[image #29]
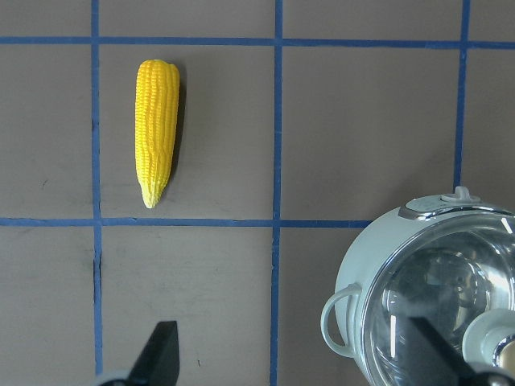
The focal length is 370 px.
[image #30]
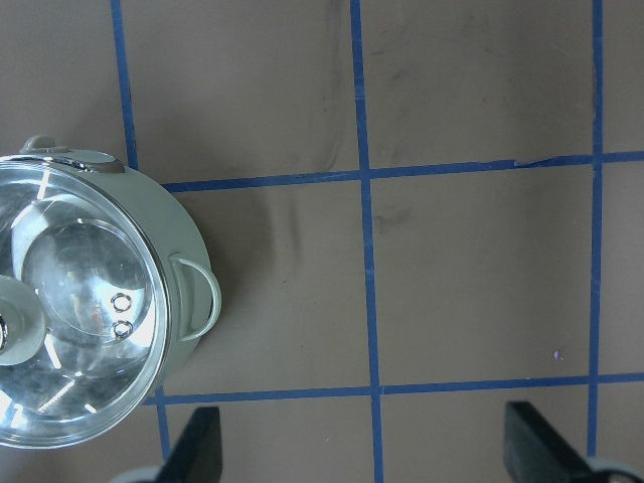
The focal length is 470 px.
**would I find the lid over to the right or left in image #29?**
Right.

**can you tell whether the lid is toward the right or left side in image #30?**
Left.

